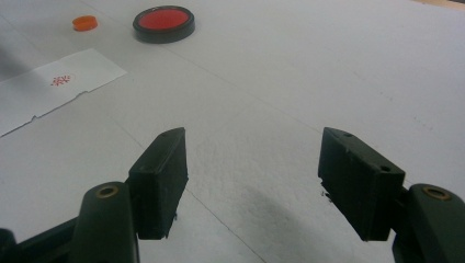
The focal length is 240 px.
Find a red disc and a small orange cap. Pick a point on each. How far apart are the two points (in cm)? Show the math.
Red disc: at (163, 19), depth ≈ 26.9 cm
Small orange cap: at (84, 23), depth ≈ 27.9 cm
Gap in the image plane ≈ 9.6 cm
Depth gap = 27.9 - 26.9 = 1.0 cm
Distance = sqrt(gap in the image plane^2 + depth gap^2) = sqrt(9.6^2 + 1.0^2) = 9.7 cm
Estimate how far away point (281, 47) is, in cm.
24.6
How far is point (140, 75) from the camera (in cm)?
21.9
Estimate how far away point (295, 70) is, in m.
0.22
